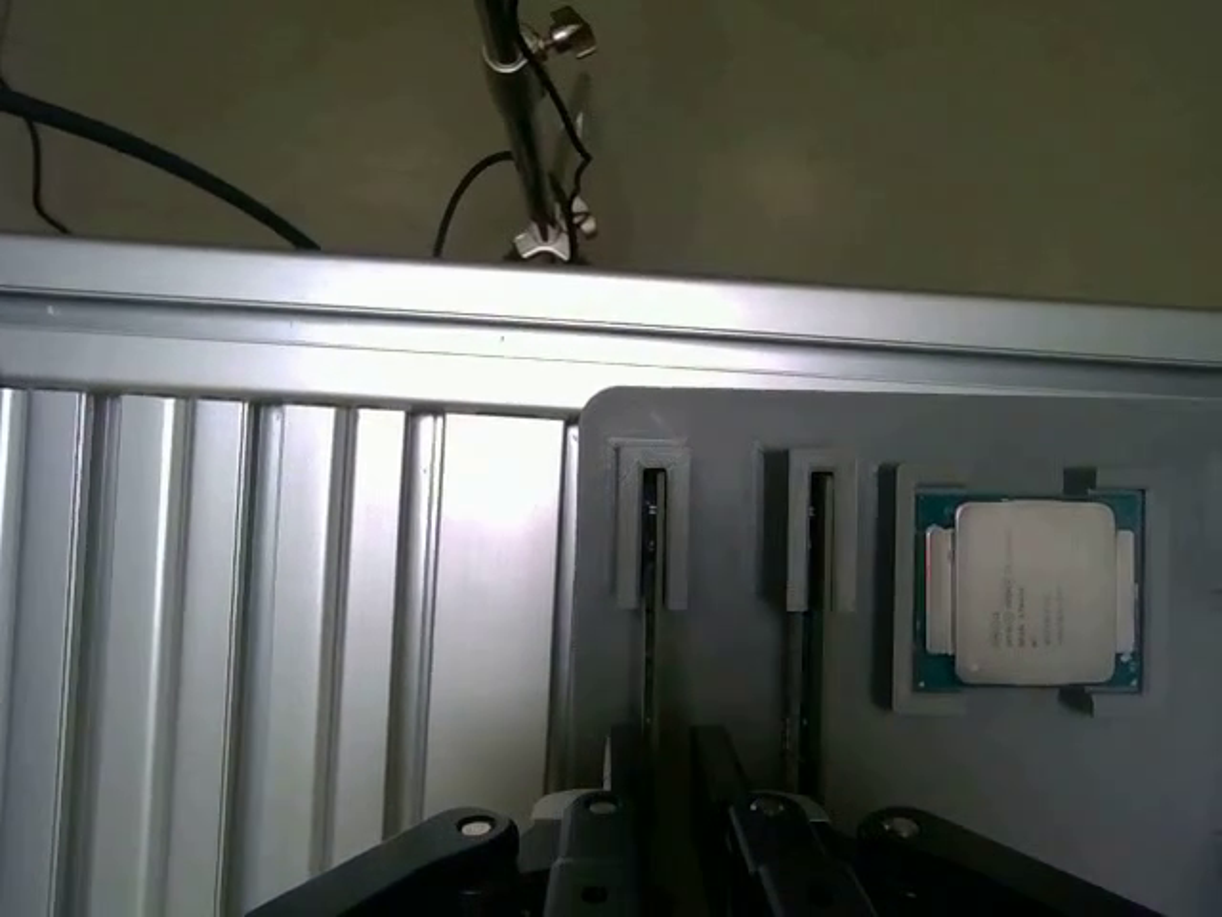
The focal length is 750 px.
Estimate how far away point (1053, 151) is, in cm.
108.8
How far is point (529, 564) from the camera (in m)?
0.19
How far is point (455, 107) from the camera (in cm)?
105.8
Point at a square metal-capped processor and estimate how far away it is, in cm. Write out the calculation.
Location: (1033, 558)
Opposite edges: (1034, 501), (1034, 684)
Span in pixels = 684 - 501 = 183 px
Physical span ~ 4.2 cm
Distance = focal length * physical span / span in pixels = 750 * 4.2 / 183 = 17.2 cm
